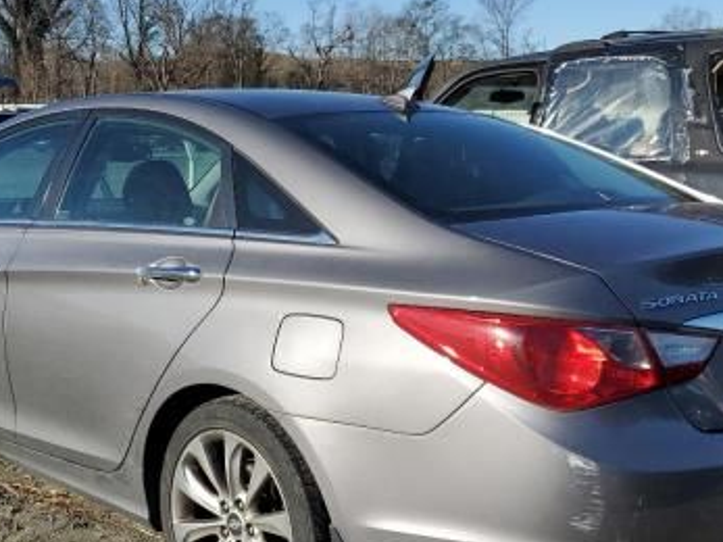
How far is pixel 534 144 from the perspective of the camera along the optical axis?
3.99 meters

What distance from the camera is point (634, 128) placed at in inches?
238

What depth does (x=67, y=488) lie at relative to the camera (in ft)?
12.4

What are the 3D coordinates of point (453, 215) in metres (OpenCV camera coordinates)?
(0.25, -0.15, 3.12)

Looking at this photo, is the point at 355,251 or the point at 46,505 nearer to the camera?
the point at 355,251

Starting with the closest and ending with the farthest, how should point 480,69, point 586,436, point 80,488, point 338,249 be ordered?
1. point 586,436
2. point 338,249
3. point 80,488
4. point 480,69

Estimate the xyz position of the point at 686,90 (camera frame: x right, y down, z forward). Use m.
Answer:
(1.60, -0.88, 5.81)

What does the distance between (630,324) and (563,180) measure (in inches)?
43.5

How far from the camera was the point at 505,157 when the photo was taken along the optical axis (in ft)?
12.3

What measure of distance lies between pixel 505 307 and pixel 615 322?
0.82 ft

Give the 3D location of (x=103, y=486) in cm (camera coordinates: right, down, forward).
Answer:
(-84, 70, 361)

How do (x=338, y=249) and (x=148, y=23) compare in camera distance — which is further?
(x=148, y=23)

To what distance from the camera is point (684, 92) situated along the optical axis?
5818 mm

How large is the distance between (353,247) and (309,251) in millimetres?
139

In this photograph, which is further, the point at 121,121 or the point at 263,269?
the point at 121,121

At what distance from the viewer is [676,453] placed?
2621 mm

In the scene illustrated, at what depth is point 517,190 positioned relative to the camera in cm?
348

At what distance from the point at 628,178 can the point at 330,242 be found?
1.33 meters

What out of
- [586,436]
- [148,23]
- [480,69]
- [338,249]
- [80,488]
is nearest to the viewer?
[586,436]

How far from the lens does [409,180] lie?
10.9 ft

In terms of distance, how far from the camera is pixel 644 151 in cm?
593

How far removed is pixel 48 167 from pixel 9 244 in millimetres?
322

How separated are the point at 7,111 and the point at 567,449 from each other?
53334mm
